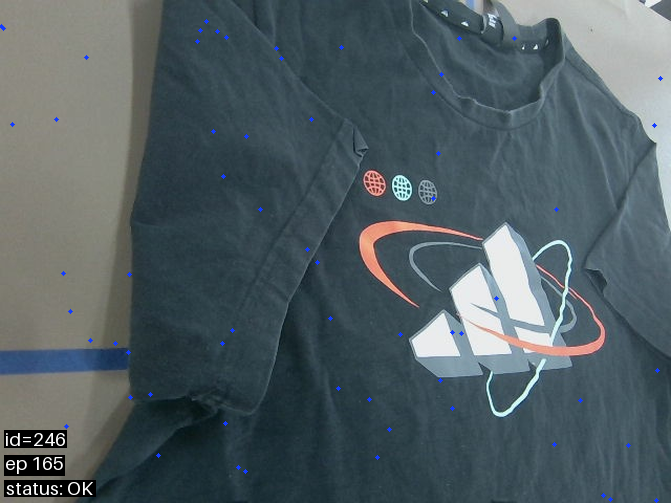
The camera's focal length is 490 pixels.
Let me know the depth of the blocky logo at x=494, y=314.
Maybe 0.361 meters.
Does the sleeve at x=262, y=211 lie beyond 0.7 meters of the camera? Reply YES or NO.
NO
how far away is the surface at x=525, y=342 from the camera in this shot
Roughly 0.373 meters from the viewpoint.
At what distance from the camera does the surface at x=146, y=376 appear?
The camera is 0.212 meters from the surface at x=146, y=376.
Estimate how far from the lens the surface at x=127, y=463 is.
Somewhere near 0.215 meters.
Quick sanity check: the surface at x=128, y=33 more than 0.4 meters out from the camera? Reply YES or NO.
NO
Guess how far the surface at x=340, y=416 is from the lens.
Depth: 0.276 meters.
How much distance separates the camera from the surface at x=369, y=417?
The surface at x=369, y=417 sits about 0.287 meters away.
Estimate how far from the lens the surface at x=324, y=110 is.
Roughly 0.304 meters from the viewpoint.
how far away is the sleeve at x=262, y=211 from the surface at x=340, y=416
My estimate is 0.124 meters.
